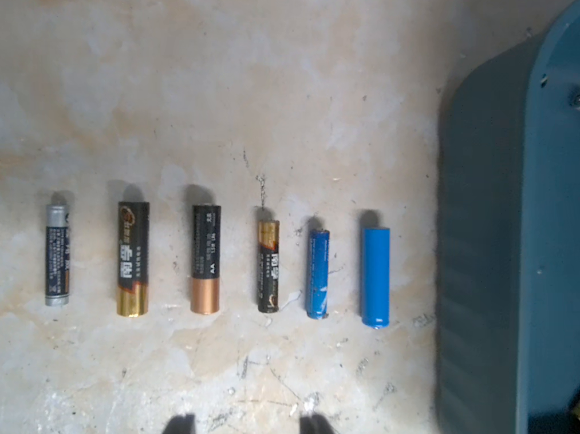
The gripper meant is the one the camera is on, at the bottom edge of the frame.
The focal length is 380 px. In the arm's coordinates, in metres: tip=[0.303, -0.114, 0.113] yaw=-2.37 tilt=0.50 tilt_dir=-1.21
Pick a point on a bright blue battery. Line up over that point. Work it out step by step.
Bright blue battery: at (318, 237)
Where the gripper would land: (216, 320)
Offset right in the image ~ 0.050 m
Offset up in the image ~ 0.038 m
Image right, in the arm's axes = (cos(yaw), sin(yaw)) = (cos(-2.37), sin(-2.37)) = (-0.717, -0.697)
Image up, in the arm's axes = (-sin(yaw), cos(yaw)) = (0.697, -0.717)
Move = offset right * image right + offset up * image up = 0.050 * (-0.717, -0.697) + 0.038 * (0.697, -0.717) = (-0.009, -0.062) m
Goal = tip + move = (0.303, -0.114) + (-0.009, -0.062) = (0.294, -0.176) m
Length of the move = sqrt((-0.009)**2 + (-0.062)**2) = 0.063 m
Lined up before moving (within 0.02 m)? 0.063 >= 0.02, so no
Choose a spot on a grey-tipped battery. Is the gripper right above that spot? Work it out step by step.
Grey-tipped battery: at (55, 211)
Where the gripper would land: (216, 320)
Offset right in the image ~ -0.071 m
Offset up in the image ~ 0.051 m
Image right, in the arm's axes = (cos(yaw), sin(yaw)) = (cos(-2.37), sin(-2.37)) = (-0.717, -0.697)
Image up, in the arm's axes = (-sin(yaw), cos(yaw)) = (0.697, -0.717)
Move = offset right * image right + offset up * image up = -0.071 * (-0.717, -0.697) + 0.051 * (0.697, -0.717) = (0.086, 0.013) m
Goal = tip + move = (0.303, -0.114) + (0.086, 0.013) = (0.389, -0.101) m
Length of the move = sqrt(0.086**2 + 0.013**2) = 0.087 m
Lined up (within 0.02 m)? 0.087 >= 0.02, so no
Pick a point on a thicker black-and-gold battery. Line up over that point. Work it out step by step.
Thicker black-and-gold battery: at (131, 208)
Where the gripper would land: (216, 320)
Offset right in the image ~ -0.039 m
Offset up in the image ~ 0.052 m
Image right, in the arm's axes = (cos(yaw), sin(yaw)) = (cos(-2.37), sin(-2.37)) = (-0.717, -0.697)
Image up, in the arm's axes = (-sin(yaw), cos(yaw)) = (0.697, -0.717)
Move = offset right * image right + offset up * image up = -0.039 * (-0.717, -0.697) + 0.052 * (0.697, -0.717) = (0.064, -0.010) m
Goal = tip + move = (0.303, -0.114) + (0.064, -0.010) = (0.367, -0.124) m
Length of the move = sqrt(0.064**2 + (-0.010)**2) = 0.065 m
Lined up before moving (within 0.02 m)? 0.065 >= 0.02, so no
